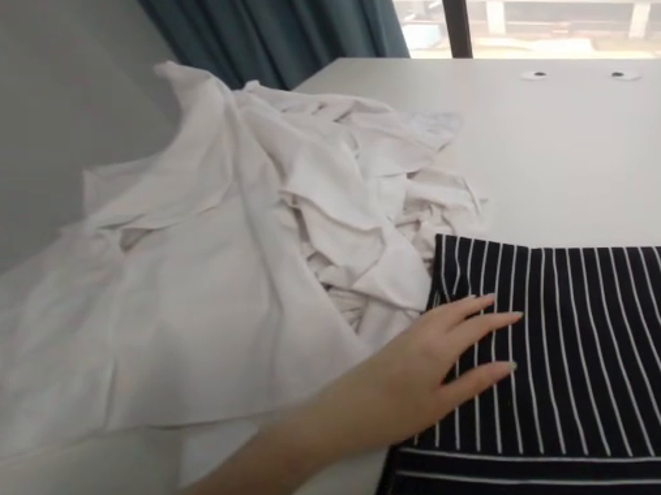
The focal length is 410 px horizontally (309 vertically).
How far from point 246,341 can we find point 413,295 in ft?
0.439

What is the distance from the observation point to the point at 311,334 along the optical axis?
1.244ft

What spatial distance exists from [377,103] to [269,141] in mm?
176

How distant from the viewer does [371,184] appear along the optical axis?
45.3 centimetres

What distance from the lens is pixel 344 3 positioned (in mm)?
1103

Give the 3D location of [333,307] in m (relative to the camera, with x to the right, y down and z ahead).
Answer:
(0.006, 0.065, 0.380)

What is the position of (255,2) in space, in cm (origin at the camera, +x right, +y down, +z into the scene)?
(-20.6, -89.0, 120.0)

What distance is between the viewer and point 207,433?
381 mm

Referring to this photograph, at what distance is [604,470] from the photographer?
0.805 ft

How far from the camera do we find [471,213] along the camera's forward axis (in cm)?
44.5

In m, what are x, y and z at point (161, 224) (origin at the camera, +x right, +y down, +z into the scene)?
(-0.158, -0.038, 0.543)

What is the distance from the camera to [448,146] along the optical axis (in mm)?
593

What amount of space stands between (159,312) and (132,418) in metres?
0.098

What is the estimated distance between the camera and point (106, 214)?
56.2cm

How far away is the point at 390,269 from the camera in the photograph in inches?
15.69
